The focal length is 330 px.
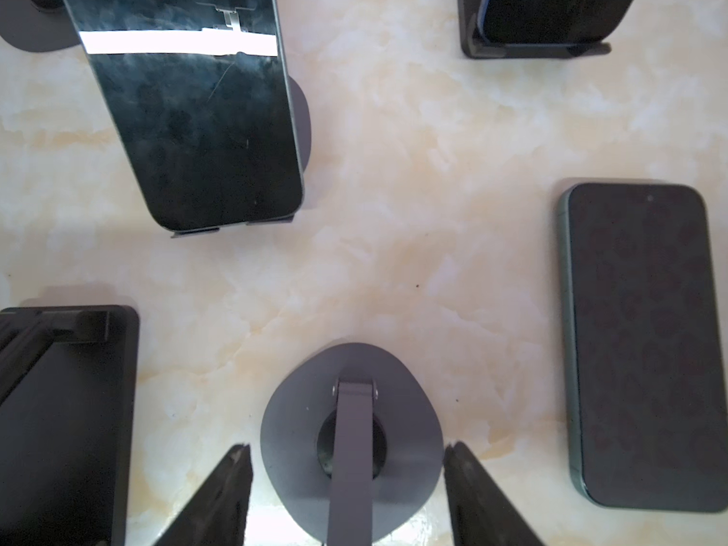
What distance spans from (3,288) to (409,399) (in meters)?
0.220

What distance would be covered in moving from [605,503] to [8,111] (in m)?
0.368

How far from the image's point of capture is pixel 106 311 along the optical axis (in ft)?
0.500

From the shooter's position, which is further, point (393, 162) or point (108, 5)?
point (393, 162)

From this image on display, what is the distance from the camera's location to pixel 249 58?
0.122 m

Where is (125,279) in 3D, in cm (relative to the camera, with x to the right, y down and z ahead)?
(-12.8, 0.3, 16.6)

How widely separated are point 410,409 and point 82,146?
22.4cm

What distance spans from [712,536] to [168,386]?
0.269 m

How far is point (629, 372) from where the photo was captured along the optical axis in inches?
6.40

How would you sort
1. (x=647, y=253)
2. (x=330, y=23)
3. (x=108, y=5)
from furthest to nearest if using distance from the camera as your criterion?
(x=330, y=23)
(x=647, y=253)
(x=108, y=5)

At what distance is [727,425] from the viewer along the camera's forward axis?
161mm

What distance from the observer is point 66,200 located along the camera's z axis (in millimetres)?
171

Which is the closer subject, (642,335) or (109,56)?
(109,56)

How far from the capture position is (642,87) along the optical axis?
0.199 meters

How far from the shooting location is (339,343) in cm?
16.6

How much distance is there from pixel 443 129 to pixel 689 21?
16.3 cm

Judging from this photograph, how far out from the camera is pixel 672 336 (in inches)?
6.55

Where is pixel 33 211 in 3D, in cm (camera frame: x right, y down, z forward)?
(-18.4, -3.2, 16.9)

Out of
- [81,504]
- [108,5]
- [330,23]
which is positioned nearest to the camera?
[108,5]

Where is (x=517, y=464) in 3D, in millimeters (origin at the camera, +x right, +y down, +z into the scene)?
(74, 87, 162)

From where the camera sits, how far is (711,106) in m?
0.199

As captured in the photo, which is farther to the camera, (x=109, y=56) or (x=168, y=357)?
(x=168, y=357)

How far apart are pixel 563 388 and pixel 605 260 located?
64 mm
